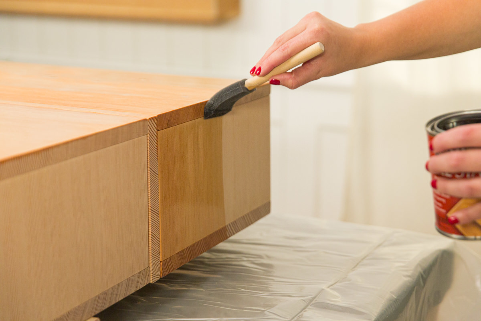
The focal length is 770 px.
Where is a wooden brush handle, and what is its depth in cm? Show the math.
Location: (286, 64)
Edges: (246, 87), (323, 45)
Size in pixels = √((323 - 246)² + (87 - 45)²) = 88 px
Physical size ≈ 10.6 cm
Distance = focal length × physical size / size in pixels = 770 × 10.6 / 88 = 92.8 cm
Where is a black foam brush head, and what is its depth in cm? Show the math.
Location: (225, 99)
Edges: (204, 116), (246, 79)
Size in pixels = √((246 - 204)² + (116 - 79)²) = 56 px
Physical size ≈ 6.7 cm
Distance = focal length × physical size / size in pixels = 770 × 6.7 / 56 = 92.1 cm
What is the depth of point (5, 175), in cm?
71.6
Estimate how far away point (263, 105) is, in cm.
104.7
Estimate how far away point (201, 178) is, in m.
0.936
